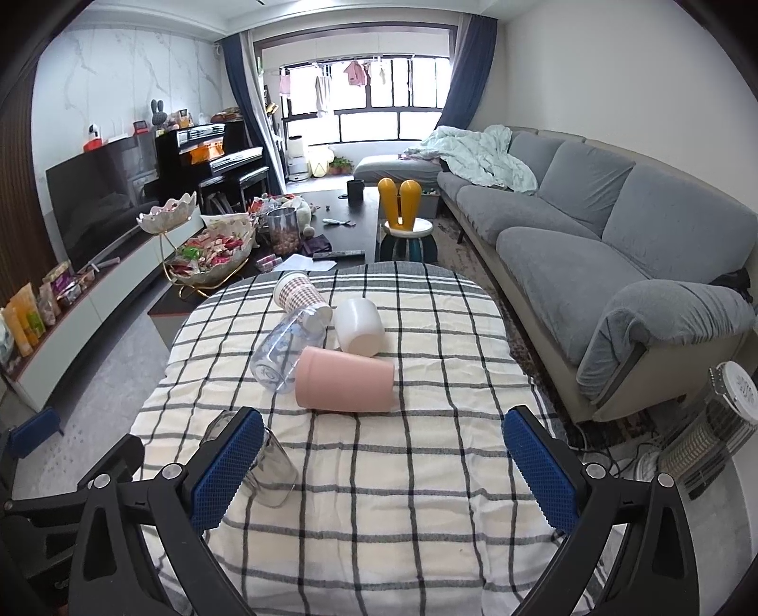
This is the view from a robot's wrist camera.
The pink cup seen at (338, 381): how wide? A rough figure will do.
7 cm

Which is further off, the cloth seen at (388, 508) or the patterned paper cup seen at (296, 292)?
The patterned paper cup

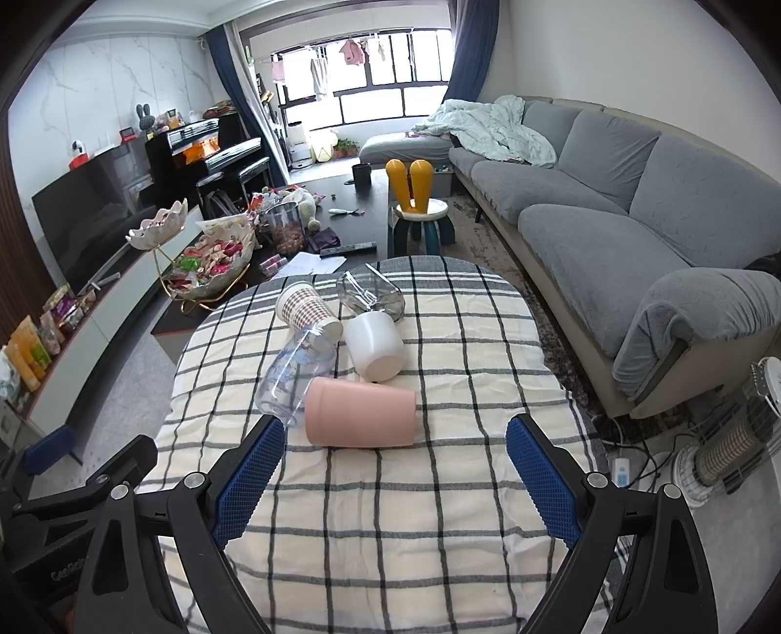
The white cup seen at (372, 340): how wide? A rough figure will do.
6 cm

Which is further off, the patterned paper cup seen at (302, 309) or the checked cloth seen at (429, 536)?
The patterned paper cup

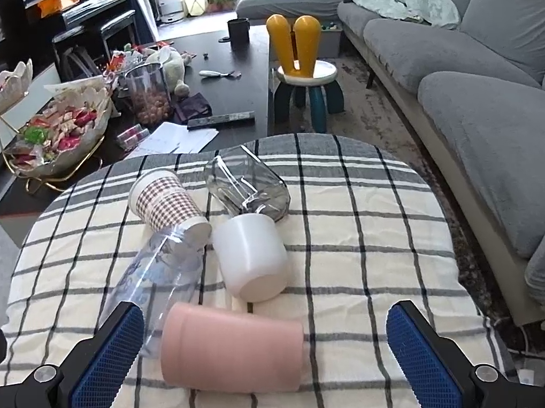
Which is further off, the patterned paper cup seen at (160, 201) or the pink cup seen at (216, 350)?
The patterned paper cup

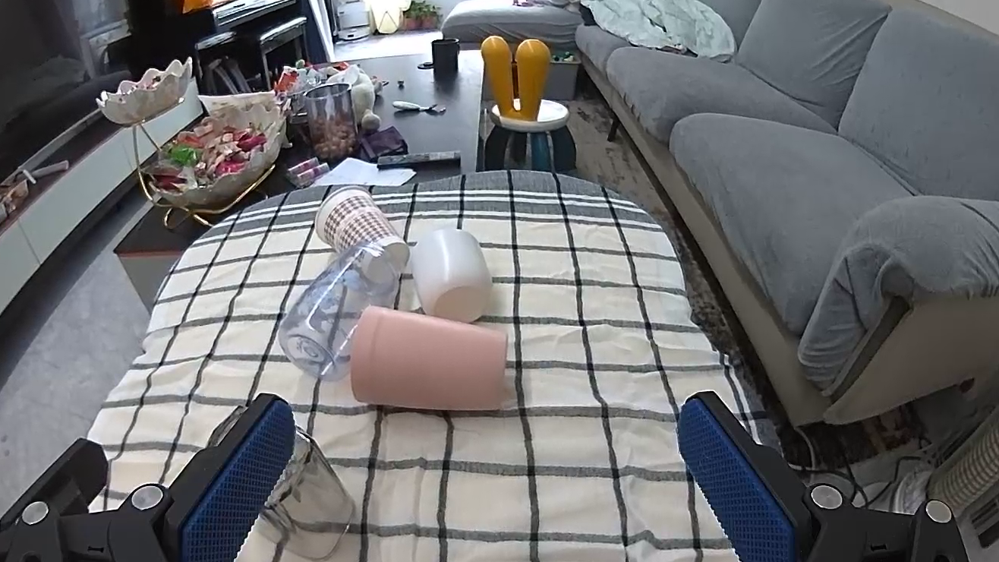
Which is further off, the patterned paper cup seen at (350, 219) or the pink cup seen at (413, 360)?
The patterned paper cup

